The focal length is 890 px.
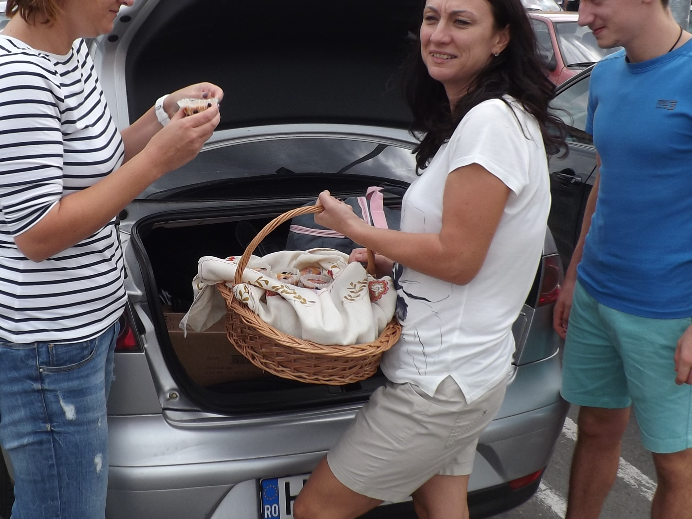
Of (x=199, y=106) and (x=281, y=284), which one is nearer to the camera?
(x=199, y=106)

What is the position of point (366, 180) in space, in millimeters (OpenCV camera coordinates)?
(64, -269, 3048)

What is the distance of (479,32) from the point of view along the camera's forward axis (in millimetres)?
1842

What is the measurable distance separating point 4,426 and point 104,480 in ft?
0.77

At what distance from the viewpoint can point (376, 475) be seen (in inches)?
76.0

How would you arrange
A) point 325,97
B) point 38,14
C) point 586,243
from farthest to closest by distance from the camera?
point 325,97, point 586,243, point 38,14

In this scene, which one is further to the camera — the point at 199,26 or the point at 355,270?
the point at 199,26

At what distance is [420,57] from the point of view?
2152mm

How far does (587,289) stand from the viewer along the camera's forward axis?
253 cm

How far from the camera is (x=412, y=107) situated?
85.8 inches

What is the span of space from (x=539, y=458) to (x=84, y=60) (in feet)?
5.39

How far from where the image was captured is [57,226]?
143 cm

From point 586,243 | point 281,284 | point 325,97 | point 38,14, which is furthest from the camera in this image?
point 325,97

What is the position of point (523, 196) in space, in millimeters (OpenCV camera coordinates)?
(345, -125, 1819)

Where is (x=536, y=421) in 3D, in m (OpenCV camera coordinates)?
(0.51, 0.43, 2.49)

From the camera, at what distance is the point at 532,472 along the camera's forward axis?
2.53 meters

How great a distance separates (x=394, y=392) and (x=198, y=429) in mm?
540

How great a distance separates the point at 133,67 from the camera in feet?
9.07

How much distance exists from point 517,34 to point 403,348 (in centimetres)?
69

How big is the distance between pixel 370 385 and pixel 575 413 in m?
2.23

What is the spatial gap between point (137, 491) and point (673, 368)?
1.36 metres

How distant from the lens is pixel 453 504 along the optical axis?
2118 millimetres
